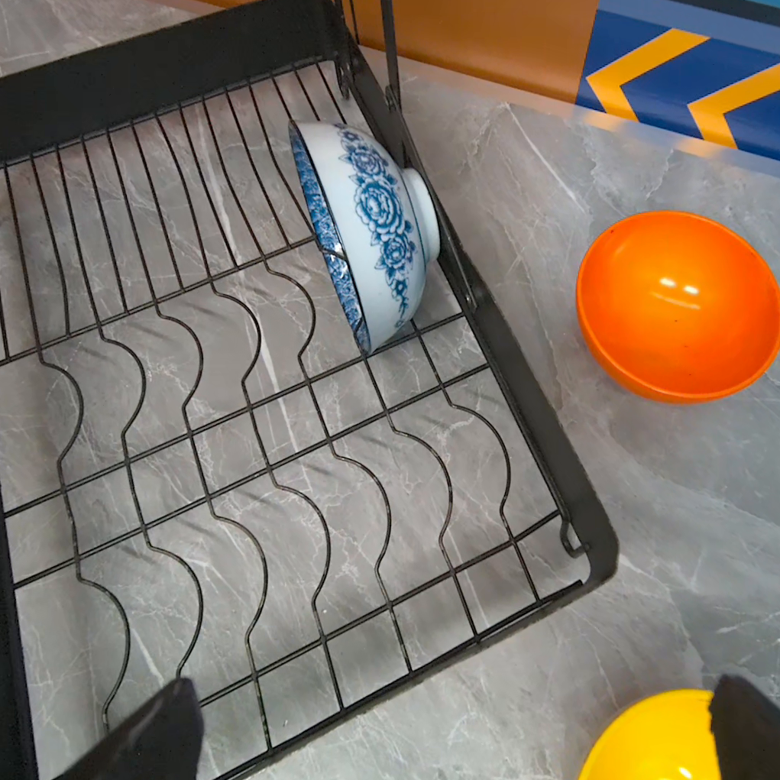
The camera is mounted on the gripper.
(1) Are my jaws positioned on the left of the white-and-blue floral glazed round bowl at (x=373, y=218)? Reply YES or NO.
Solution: NO
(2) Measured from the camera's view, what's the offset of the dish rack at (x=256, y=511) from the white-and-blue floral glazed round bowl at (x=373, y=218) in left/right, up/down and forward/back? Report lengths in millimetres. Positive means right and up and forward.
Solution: [-78, -137, 61]
